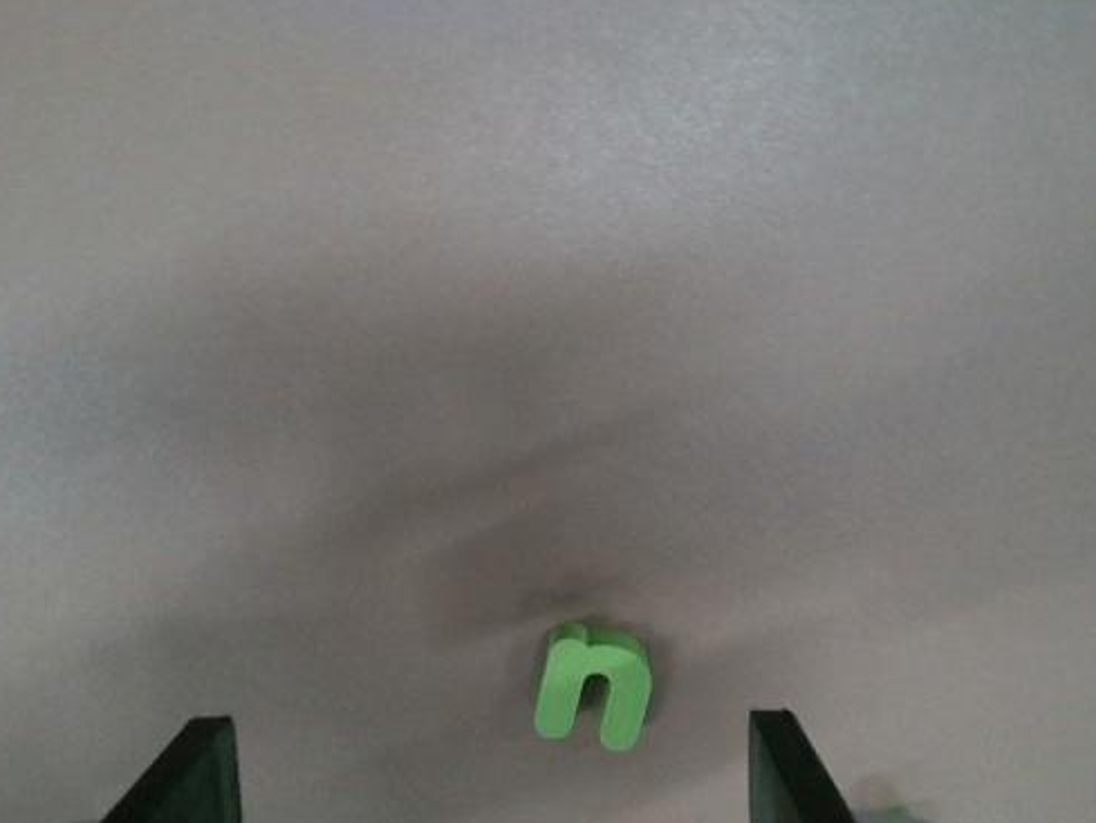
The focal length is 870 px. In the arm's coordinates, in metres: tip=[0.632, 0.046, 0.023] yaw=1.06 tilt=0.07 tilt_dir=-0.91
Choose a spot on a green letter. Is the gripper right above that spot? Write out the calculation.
Green letter: pixel (579, 653)
Spot straight below the gripper: (505, 654)
Offset right in the image ≈ 0.017 m
Offset up in the image ≈ 0.003 m
Image right, in the arm's axes = (cos(yaw), sin(yaw)) = (cos(1.06), sin(1.06)) = (0.489, 0.872)
Image up, in the arm's axes = (-sin(yaw), cos(yaw)) = (-0.872, 0.489)
Move = offset right × image right + offset up × image up = 0.017 × (0.489, 0.872) + 0.003 × (-0.872, 0.489) = (0.006, 0.016) m
New position = tip + move = (0.632, 0.046) + (0.006, 0.016) = (0.638, 0.062) m
Length of the move = √(0.006² + 0.016²) = 0.017 m
Lined up (within 0.02 m)? 0.017 < 0.02, so yes
